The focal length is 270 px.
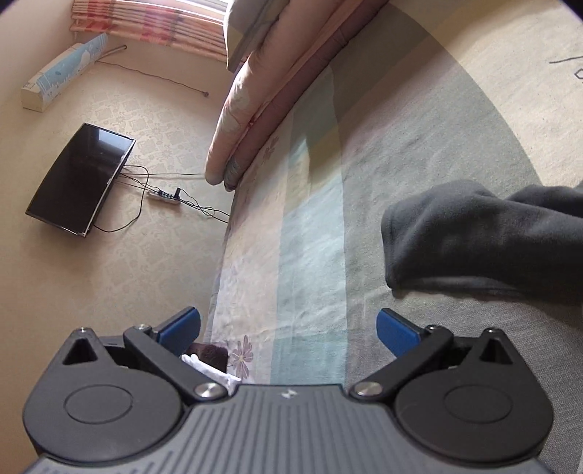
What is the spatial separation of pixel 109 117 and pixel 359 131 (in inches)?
76.22

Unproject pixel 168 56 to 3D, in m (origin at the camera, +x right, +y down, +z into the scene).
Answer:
(-1.064, -1.684, 1.802)

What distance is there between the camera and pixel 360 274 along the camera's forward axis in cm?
29.7

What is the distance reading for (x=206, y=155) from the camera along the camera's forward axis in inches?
69.82

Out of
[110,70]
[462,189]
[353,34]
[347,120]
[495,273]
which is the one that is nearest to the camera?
[495,273]

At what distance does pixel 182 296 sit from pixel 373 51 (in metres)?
1.352

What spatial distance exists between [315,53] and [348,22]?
12.4 cm

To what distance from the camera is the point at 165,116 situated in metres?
1.732

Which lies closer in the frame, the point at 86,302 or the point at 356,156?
the point at 356,156

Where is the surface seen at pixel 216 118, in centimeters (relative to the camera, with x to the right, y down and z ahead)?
(-57.5, -102.8, 196.4)

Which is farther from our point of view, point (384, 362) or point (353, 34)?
point (353, 34)

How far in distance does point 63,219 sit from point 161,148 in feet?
2.758

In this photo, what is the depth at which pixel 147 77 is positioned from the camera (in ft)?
5.826

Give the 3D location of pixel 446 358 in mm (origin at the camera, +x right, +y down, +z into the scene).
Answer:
(58, 41, 82)

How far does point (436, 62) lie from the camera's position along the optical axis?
0.825ft

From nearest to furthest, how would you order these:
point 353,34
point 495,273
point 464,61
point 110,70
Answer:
1. point 495,273
2. point 464,61
3. point 353,34
4. point 110,70

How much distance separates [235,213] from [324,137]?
0.542 metres

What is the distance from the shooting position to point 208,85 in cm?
198.9

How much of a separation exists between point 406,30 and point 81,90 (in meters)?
2.307

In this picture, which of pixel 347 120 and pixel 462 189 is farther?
pixel 347 120

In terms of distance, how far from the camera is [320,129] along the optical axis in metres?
0.507

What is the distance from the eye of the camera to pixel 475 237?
0.155 meters

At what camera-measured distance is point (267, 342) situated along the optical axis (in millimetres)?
447
